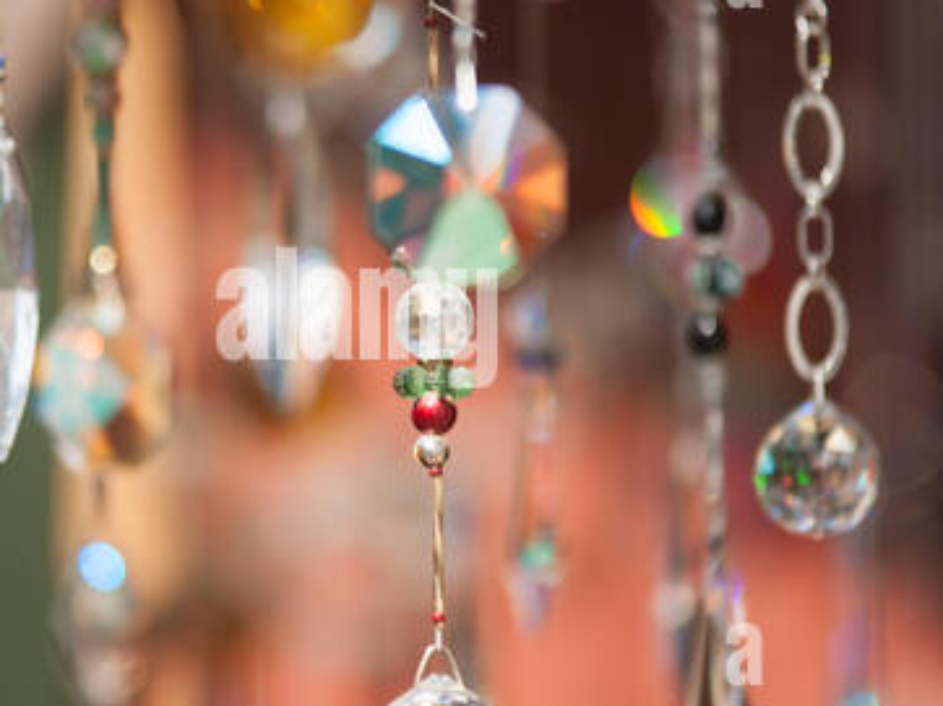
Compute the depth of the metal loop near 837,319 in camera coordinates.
approximately 458 mm
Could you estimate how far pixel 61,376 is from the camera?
approximately 455 mm
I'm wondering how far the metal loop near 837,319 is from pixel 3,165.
approximately 147 mm
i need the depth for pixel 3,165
approximately 424 mm
